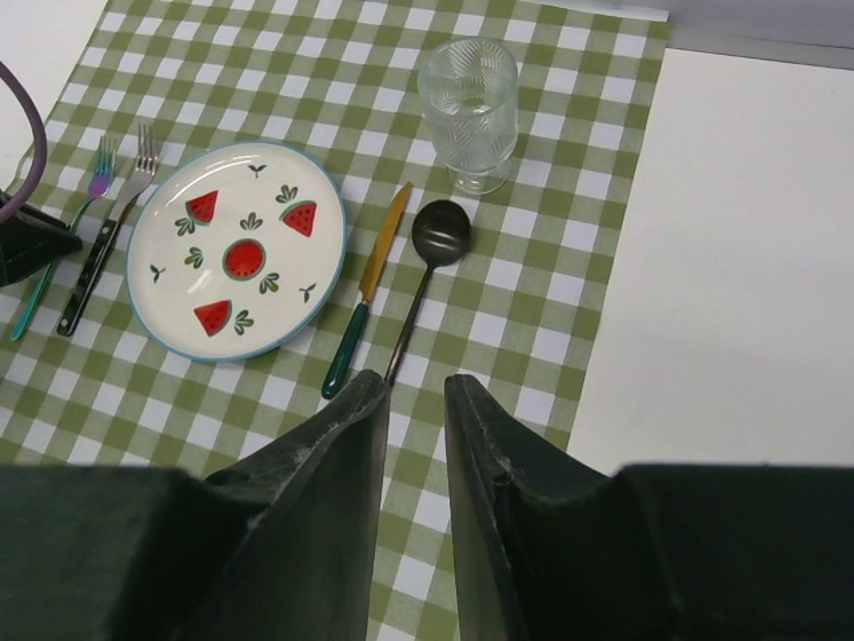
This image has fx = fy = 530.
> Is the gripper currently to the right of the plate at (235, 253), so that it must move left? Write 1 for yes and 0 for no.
1
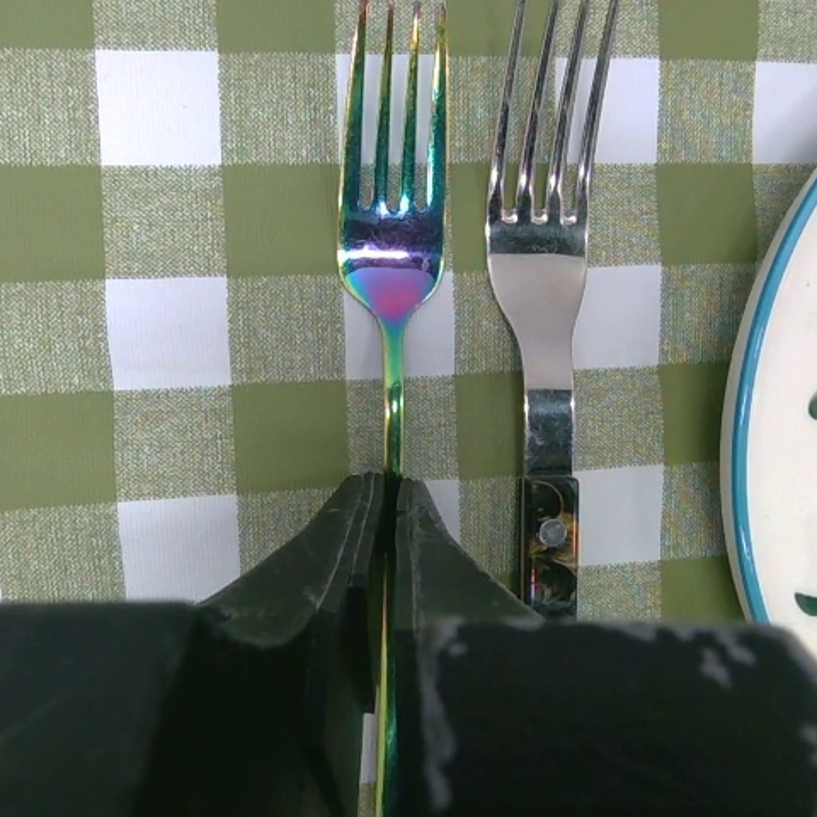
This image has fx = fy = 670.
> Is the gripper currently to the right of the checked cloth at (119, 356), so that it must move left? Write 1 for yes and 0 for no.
1
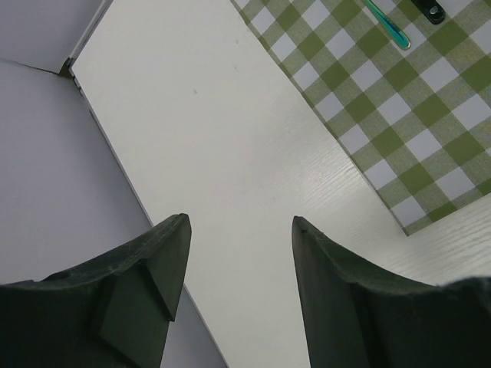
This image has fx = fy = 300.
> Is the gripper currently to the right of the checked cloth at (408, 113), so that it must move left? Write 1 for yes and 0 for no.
0
